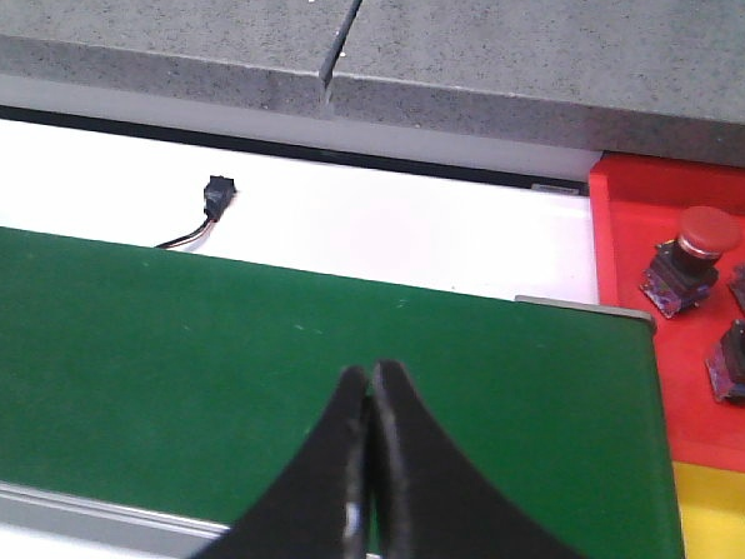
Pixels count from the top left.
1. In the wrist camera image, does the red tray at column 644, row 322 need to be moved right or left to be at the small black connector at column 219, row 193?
Left.
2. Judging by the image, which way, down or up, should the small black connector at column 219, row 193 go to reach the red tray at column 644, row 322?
Down.
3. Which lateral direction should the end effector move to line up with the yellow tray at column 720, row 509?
Right.
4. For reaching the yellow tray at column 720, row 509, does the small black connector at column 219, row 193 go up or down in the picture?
Down.
